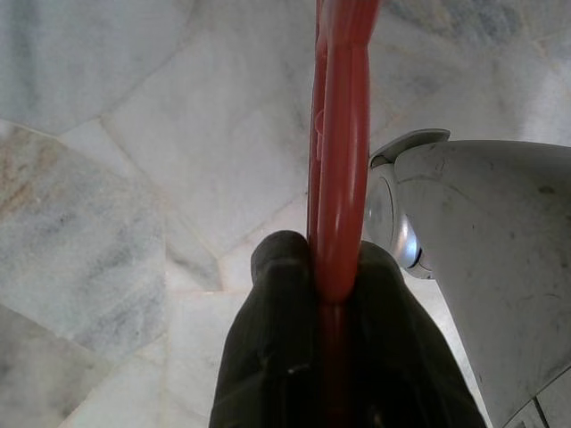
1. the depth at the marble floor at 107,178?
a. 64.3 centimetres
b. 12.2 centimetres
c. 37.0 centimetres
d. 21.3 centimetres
a
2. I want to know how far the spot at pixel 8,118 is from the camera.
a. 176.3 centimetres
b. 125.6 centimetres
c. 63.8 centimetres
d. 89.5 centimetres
c
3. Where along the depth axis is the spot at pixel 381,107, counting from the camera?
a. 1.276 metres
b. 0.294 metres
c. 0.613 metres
c
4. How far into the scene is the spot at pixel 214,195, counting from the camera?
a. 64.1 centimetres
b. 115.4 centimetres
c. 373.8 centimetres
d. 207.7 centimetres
a
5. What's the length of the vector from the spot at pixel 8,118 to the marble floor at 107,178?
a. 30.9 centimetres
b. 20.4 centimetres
b
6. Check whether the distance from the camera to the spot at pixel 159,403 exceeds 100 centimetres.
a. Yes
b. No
b
